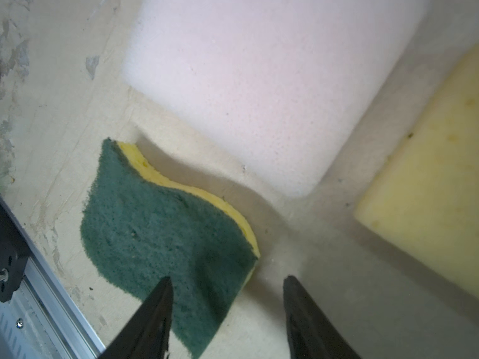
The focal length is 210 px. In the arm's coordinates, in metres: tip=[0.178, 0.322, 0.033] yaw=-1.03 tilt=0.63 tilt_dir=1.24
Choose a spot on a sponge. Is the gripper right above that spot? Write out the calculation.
Sponge: pixel (157, 228)
Where the gripper would land: (234, 286)
Offset right in the image ≈ -0.045 m
Offset up in the image ≈ 0.021 m
Image right, in the arm's axes = (cos(yaw), sin(yaw)) = (cos(-1.03), sin(-1.03)) = (0.515, -0.857)
Image up, in the arm's axes = (-sin(yaw), cos(yaw)) = (0.857, 0.515)
Move = offset right × image right + offset up × image up = -0.045 × (0.515, -0.857) + 0.021 × (0.857, 0.515) = (-0.005, 0.049) m
Goal = tip + move = (0.178, 0.322) + (-0.005, 0.049) = (0.173, 0.371) m
Length of the move = √((-0.005)² + 0.049²) = 0.049 m
Lined up (within 0.02 m)? 0.049 ≥ 0.02, so no
